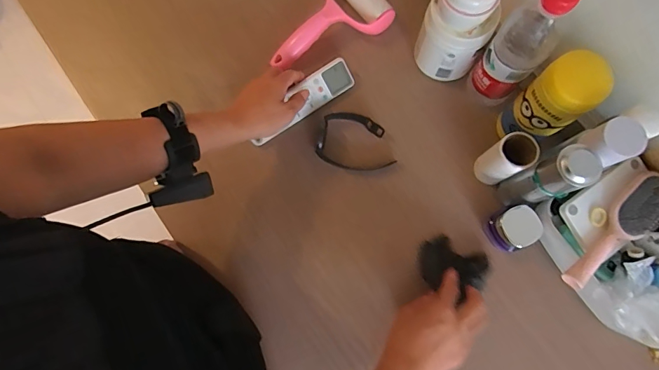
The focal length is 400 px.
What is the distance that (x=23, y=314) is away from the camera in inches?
6.80

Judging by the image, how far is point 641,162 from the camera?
48.6cm

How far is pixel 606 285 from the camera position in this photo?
0.458 m

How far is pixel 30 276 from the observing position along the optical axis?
177 mm

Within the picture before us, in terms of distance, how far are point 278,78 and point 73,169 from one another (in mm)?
256

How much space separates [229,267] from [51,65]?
1594 mm

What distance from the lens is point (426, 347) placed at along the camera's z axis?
43.2cm

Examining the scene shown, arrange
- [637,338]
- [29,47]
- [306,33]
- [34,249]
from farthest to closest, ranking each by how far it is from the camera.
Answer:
[29,47] → [306,33] → [637,338] → [34,249]

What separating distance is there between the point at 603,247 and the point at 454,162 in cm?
20.4

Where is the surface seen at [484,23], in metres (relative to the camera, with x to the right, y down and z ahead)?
(0.187, -0.194, 0.480)

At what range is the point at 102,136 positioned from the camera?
1.228 ft

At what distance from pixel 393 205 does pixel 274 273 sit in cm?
18.8

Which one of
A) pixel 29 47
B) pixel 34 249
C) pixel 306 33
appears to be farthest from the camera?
pixel 29 47

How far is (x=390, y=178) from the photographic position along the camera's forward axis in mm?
559

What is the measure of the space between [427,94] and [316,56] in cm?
17.5

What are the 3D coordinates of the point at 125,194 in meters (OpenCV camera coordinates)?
(-0.214, 0.010, 0.419)

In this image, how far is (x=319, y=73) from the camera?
564mm

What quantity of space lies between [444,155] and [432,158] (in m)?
0.018

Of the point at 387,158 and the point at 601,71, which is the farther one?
the point at 387,158

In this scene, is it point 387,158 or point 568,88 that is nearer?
point 568,88

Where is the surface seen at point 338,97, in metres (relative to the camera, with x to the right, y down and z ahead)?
(0.013, -0.126, 0.579)

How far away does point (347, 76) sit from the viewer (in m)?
0.579

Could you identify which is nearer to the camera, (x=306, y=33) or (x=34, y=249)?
(x=34, y=249)
